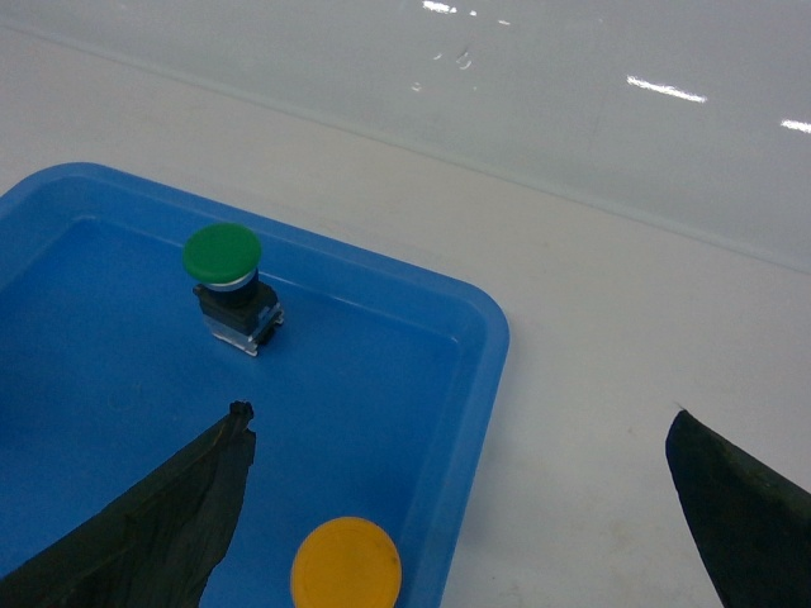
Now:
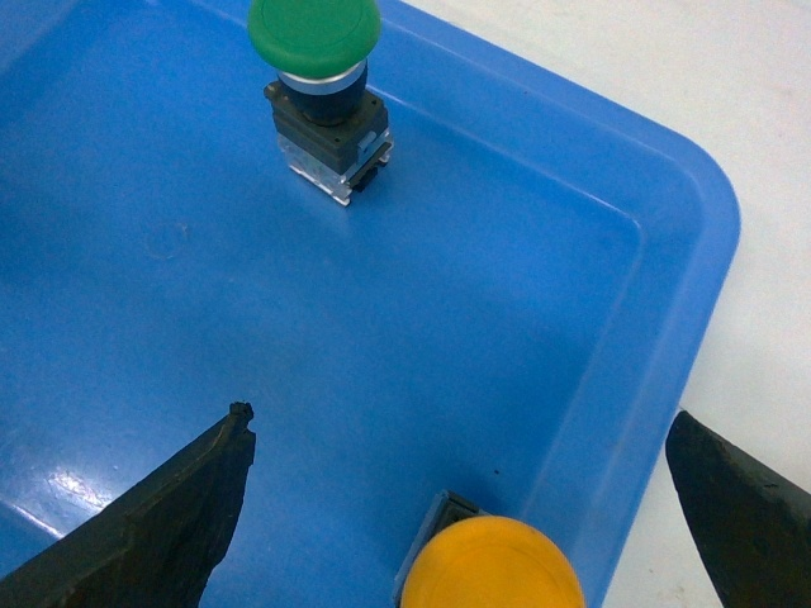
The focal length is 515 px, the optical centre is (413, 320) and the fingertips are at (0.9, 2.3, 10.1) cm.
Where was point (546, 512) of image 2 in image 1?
[408, 542]
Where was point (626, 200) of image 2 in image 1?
[445, 326]
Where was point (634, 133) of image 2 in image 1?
[437, 286]
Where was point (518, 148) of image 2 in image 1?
[372, 303]
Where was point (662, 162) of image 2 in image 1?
[458, 301]
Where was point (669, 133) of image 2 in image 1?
[460, 283]
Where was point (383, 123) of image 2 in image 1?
[274, 300]
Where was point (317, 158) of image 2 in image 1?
[231, 328]
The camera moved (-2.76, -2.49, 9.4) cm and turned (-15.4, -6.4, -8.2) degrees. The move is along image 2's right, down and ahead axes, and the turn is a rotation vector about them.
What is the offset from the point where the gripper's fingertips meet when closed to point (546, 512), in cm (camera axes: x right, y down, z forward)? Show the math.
In image 1: (408, 542)
Lens distortion: small
With the camera's turn undone = (408, 542) rotated by (15.4, 6.4, 8.2) degrees = (444, 393)
Shift in y = 393 - 512 = -119 px
Pixels from centre = 393 - 320 = 73 px
Depth = (focal length × move down - pixels from centre × move ahead) / shift = (515 × (-2.49) - 73 × 9.4) / (-119) = (-1282.35 - 686.2) / (-119) = -1968.55 / (-119) = 16.5 cm
Right of the camera = (x - centre x) × depth / focal length = (546 - 413) × 16.5 / 515 = 4.3 cm
Down from the camera = (y - centre y) × depth / focal length = (512 - 320) × 16.5 / 515 = 6.2 cm
Offset = (right, down, depth) - fingertips = (4.3, 6.2, 16.5) - (0.9, 2.3, 10.1) = (3.4, 3.9, 6.4) cm
Between the fingers? no
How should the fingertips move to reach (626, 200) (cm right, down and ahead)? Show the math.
In image 1: (445, 326)
Lens distortion: small
With the camera's turn undone = (445, 326) rotated by (15.4, 6.4, 8.2) degrees = (515, 193)
Shift in x = 515 - 626 = -111 px
Pixels from centre = 515 - 413 = 102 px
Depth = (focal length × move right - pixels from centre × move ahead) / shift = (515 × (-2.76) - 102 × 9.4) / (-111) = (-1421.4 - 958.8) / (-111) = -2380.2 / (-111) = 21.4 cm
Right of the camera = (x - centre x) × depth / focal length = (626 - 413) × 21.4 / 515 = 8.9 cm
Down from the camera = (y - centre y) × depth / focal length = (200 - 320) × 21.4 / 515 = -5.0 cm
Offset = (right, down, depth) - fingertips = (8.9, -5.0, 21.4) - (0.9, 2.3, 10.1) = (8.0, -7.3, 11.3) cm
Between the fingers? no
